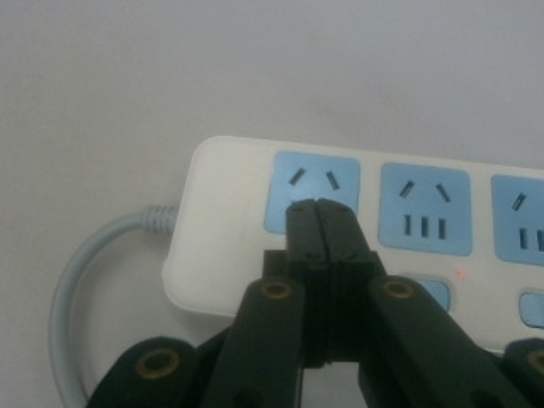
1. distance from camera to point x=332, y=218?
Relative to the camera, point x=332, y=218 sits at a depth of 9.9cm.
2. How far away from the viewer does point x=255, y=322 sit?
The distance between the lens and point x=255, y=322 is 6.4cm.
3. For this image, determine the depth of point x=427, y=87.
The estimated depth of point x=427, y=87 from the camera is 19.1cm.
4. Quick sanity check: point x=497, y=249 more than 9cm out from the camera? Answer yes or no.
Yes
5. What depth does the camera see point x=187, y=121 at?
Seen from the camera, point x=187, y=121 lies at a depth of 19.0cm.
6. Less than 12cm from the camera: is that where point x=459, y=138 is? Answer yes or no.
No
